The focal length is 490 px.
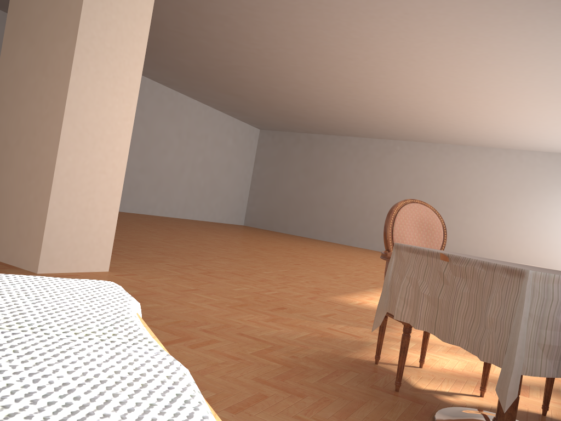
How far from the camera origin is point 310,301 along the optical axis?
429cm

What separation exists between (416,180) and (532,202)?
3.67 metres

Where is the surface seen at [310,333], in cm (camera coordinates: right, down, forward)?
(19, 75, 309)

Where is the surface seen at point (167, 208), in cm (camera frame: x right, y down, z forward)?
(-368, -27, 1587)

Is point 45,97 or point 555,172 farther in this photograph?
point 555,172

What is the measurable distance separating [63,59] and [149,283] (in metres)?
1.79

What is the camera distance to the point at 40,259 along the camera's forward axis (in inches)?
138

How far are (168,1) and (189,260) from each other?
507cm

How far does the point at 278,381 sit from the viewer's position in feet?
6.90

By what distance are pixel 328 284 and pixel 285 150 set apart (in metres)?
14.1

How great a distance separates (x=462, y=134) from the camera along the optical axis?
14.6 metres

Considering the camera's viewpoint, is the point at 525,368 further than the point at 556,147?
No

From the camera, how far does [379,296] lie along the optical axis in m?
5.37

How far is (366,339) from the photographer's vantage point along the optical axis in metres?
3.21

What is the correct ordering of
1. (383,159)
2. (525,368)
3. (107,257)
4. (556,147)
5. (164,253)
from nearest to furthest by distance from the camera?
(525,368), (107,257), (164,253), (556,147), (383,159)

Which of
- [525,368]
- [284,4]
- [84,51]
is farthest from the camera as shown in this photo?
[284,4]

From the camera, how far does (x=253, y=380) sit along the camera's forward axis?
6.79 feet

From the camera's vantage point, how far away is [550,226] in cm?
1481

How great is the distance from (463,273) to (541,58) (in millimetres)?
7921

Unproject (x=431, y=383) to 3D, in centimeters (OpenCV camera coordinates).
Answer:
(76, 85, 245)

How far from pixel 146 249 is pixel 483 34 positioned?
601cm

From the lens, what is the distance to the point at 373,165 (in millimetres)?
17600

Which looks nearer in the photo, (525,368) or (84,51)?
(525,368)
